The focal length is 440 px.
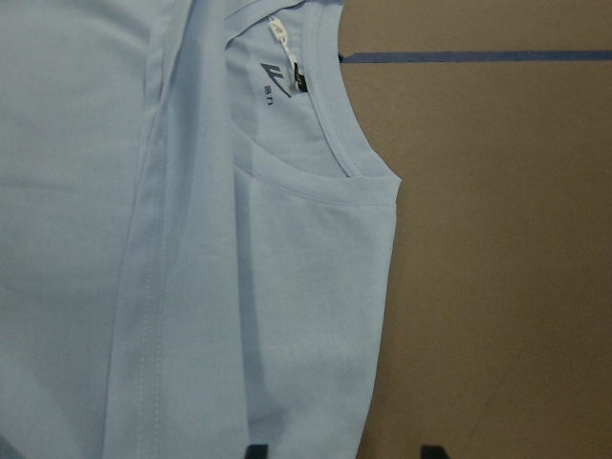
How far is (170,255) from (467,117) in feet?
0.661

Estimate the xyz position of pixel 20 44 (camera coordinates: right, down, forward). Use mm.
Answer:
(-183, -117, 281)

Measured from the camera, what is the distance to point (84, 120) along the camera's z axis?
25.7 cm

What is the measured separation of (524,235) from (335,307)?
0.383 ft

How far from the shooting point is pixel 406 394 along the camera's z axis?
0.653 ft

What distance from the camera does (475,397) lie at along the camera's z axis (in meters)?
0.201

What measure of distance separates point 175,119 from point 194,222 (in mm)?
72

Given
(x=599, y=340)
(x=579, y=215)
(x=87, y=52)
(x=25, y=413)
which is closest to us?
(x=25, y=413)

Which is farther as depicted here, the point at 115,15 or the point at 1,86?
the point at 115,15

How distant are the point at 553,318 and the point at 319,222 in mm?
128

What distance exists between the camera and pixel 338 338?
0.680ft

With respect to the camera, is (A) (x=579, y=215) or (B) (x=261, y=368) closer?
(B) (x=261, y=368)

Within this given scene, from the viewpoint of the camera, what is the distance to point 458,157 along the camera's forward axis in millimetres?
268

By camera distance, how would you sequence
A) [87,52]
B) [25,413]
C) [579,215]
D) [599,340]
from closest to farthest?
[25,413], [599,340], [579,215], [87,52]

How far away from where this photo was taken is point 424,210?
24.6cm

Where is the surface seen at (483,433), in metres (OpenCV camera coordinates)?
(0.077, 0.090, 0.194)

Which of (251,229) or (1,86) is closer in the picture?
(251,229)

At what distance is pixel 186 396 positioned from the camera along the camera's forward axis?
18.7cm

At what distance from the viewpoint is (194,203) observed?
0.232 meters

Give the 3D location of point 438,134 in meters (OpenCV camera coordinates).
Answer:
(0.082, -0.058, 0.275)

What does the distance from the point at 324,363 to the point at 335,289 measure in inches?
1.44

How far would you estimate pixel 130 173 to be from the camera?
0.243 metres

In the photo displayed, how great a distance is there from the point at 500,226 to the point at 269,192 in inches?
5.12
